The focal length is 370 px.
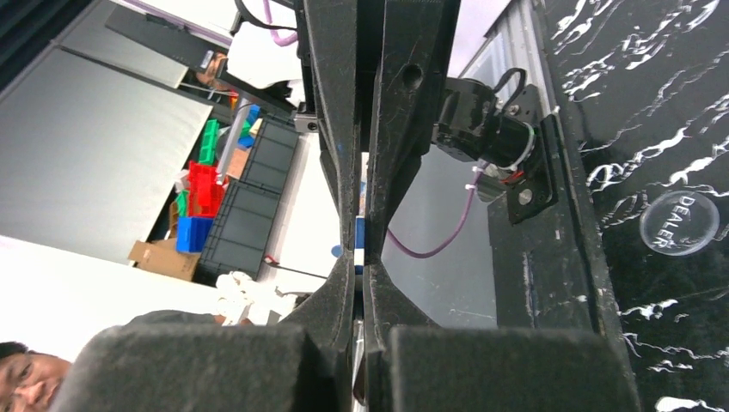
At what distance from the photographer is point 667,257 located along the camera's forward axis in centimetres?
27.9

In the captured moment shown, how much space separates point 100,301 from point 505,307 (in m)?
2.328

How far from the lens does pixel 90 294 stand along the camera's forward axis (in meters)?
2.045

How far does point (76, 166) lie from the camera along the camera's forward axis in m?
2.416

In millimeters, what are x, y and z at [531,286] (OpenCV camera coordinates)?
(180, 83, 400)

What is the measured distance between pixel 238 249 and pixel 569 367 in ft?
7.712

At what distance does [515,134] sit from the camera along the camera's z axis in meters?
0.445

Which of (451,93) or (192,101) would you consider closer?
(451,93)

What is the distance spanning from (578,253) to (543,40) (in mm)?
330

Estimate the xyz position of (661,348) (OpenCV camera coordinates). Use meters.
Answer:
(0.213, 0.099, 0.265)

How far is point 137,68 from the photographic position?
9.299ft

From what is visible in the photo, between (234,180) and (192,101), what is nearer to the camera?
(234,180)

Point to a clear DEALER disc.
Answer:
(679, 221)

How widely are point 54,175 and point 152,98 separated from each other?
0.843 meters

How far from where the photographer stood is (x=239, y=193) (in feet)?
7.843

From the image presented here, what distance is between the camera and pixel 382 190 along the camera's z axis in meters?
0.145

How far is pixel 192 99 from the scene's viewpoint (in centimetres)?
287.1
